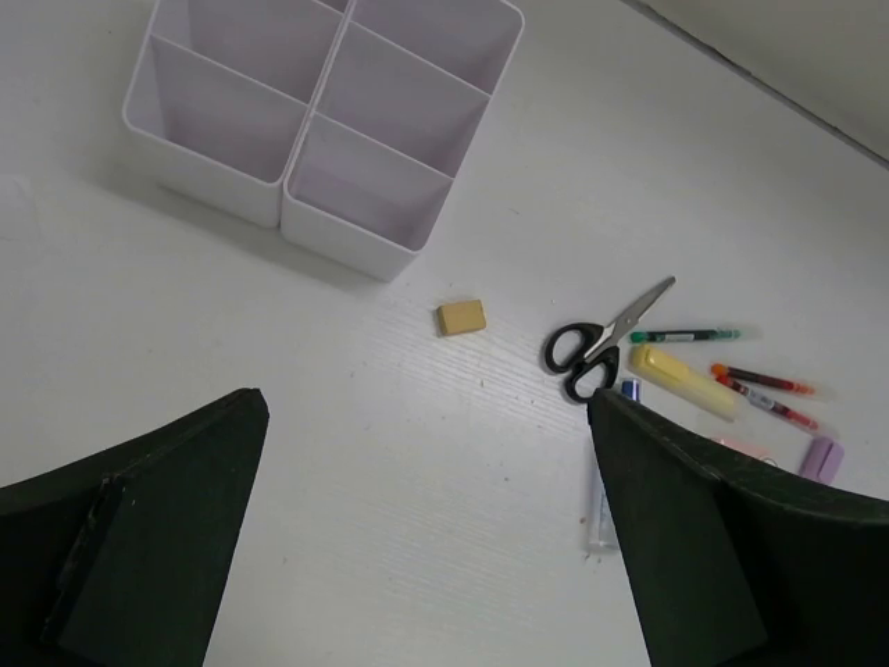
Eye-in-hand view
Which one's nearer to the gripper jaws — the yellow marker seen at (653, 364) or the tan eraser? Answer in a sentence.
It would be the tan eraser.
